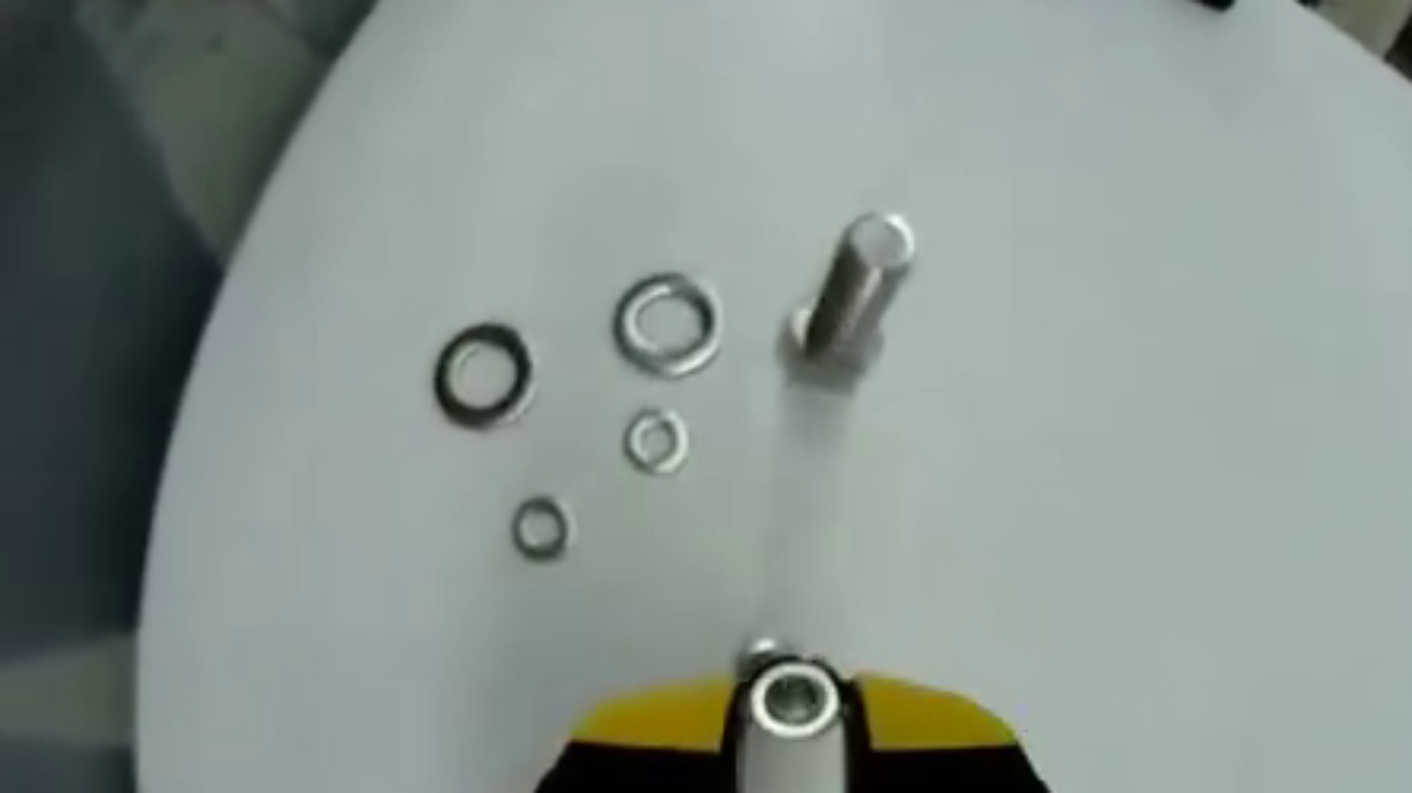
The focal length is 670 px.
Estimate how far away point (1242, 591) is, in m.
0.207
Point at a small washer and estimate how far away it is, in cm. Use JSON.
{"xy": [483, 340], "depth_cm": 20.6}
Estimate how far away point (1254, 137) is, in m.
0.299
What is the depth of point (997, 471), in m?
0.211
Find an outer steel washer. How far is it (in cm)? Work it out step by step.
Pixel: (661, 360)
Opposite edges: (617, 325), (721, 325)
Size in the image = 721 − 617 = 104 px
Real size ≈ 3.4 cm
Distance from the camera = focal length × real size ÷ size in the image = 670 × 3.4 ÷ 104 = 21.9 cm
